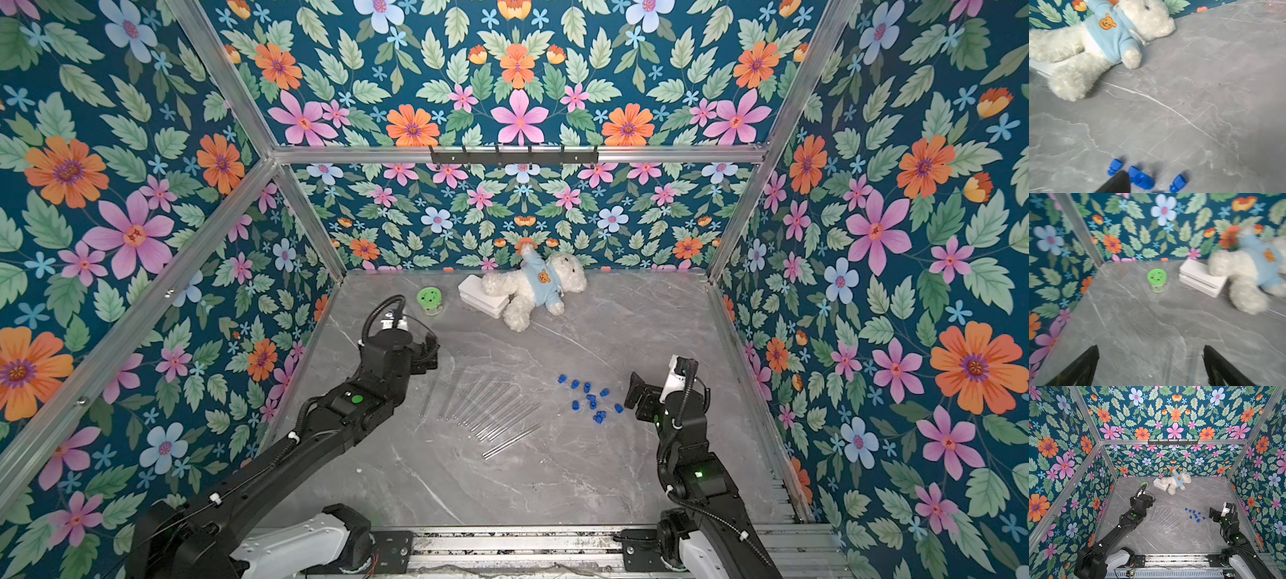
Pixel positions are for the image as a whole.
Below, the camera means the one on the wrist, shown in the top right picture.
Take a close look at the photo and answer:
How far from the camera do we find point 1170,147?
299 mm

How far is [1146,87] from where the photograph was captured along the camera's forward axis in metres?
0.402

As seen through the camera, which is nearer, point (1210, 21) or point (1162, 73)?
point (1162, 73)

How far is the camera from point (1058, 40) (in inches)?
17.98

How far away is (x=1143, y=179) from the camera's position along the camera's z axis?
0.268m

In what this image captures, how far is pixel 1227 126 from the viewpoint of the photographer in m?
0.268

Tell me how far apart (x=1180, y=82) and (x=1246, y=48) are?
0.154 metres

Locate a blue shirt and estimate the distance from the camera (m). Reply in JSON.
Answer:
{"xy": [1103, 37], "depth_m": 0.443}

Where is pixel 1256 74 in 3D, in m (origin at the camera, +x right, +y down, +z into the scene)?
(0.177, -0.036, 0.292)

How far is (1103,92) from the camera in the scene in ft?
1.489

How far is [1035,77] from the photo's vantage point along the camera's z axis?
0.637m

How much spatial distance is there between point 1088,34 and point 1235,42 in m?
0.327

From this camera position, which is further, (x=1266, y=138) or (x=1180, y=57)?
(x=1180, y=57)

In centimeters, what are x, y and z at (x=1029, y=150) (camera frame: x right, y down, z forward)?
(-23.0, 9.2, 44.8)

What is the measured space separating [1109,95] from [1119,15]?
0.168 meters

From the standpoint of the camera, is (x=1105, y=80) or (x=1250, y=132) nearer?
(x=1250, y=132)

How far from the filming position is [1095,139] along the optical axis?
15.14 inches

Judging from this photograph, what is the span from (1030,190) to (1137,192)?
7.67 inches
